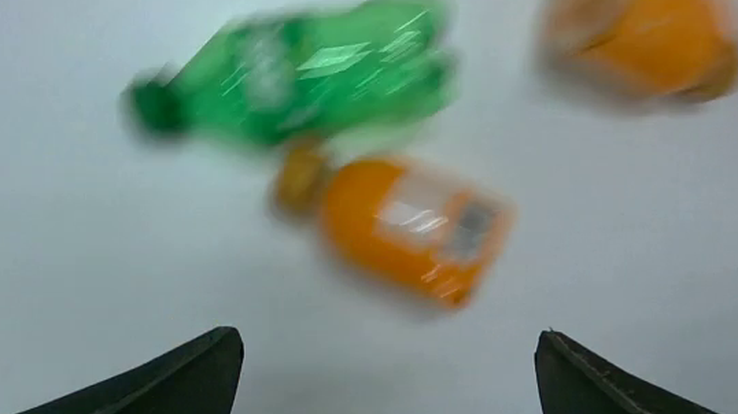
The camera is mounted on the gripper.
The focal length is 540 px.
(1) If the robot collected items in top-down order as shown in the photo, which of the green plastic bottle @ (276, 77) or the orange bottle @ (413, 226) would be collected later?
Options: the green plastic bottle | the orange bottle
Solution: the orange bottle
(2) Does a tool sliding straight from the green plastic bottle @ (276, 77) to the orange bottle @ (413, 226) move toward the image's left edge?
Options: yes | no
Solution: no
